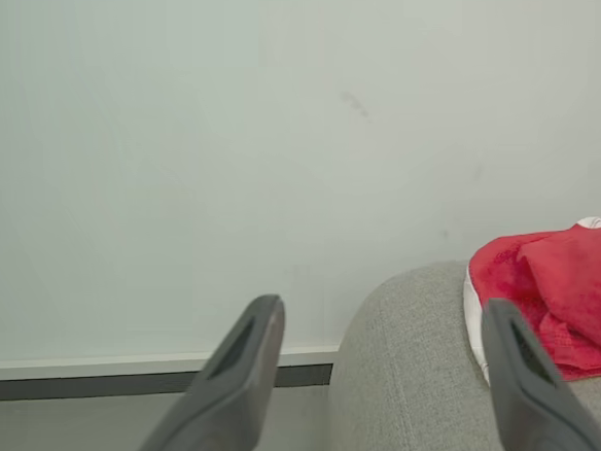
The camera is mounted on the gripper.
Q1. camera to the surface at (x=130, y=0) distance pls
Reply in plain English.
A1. In this image, the depth of the surface at (x=130, y=0) is roughly 23.0 inches.

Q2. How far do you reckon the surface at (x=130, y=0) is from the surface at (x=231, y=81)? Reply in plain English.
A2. The direct distance between the surface at (x=130, y=0) and the surface at (x=231, y=81) works out to 4.9 inches.

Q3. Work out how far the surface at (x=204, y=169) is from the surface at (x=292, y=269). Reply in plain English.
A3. The estimated distance from the surface at (x=292, y=269) to the surface at (x=204, y=169) is 6.8 inches.

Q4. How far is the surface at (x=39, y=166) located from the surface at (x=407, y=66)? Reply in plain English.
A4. Straight-line distance, the surface at (x=39, y=166) to the surface at (x=407, y=66): 17.6 inches.

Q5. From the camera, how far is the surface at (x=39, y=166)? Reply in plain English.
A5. The estimated depth of the surface at (x=39, y=166) from the camera is 25.9 inches.

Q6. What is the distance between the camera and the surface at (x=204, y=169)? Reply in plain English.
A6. The depth of the surface at (x=204, y=169) is 25.7 inches.

